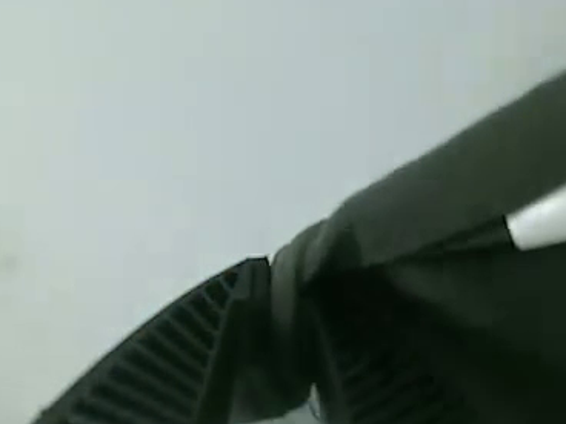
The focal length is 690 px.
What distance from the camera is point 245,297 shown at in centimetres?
12.2

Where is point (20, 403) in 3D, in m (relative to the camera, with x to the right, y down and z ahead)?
(-0.259, 0.188, 0.723)

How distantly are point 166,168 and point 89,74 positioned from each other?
3.99 inches

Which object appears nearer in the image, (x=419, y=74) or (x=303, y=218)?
(x=419, y=74)

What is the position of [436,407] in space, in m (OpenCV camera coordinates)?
(0.020, 0.026, 0.093)

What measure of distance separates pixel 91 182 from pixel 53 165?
0.034m

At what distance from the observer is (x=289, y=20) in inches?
21.78

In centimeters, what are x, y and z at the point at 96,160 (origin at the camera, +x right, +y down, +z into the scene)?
(-15.9, -4.4, 60.1)

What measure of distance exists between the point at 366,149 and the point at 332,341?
512 mm

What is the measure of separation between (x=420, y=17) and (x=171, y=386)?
509 mm

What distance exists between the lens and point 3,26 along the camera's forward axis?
548mm

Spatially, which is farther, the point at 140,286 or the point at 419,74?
the point at 140,286

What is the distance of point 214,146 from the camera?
0.604 meters

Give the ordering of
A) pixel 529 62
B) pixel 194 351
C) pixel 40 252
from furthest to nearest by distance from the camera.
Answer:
pixel 40 252, pixel 529 62, pixel 194 351

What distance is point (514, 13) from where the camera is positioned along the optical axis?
55.7cm

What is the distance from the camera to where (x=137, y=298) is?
66.2 cm

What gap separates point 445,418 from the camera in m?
0.090

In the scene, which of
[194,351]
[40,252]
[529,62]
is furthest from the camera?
[40,252]

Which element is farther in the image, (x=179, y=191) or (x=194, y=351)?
(x=179, y=191)

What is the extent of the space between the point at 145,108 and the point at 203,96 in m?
0.050

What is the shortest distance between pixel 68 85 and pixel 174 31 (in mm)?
98

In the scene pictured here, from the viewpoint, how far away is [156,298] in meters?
0.665

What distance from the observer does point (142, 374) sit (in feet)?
0.331
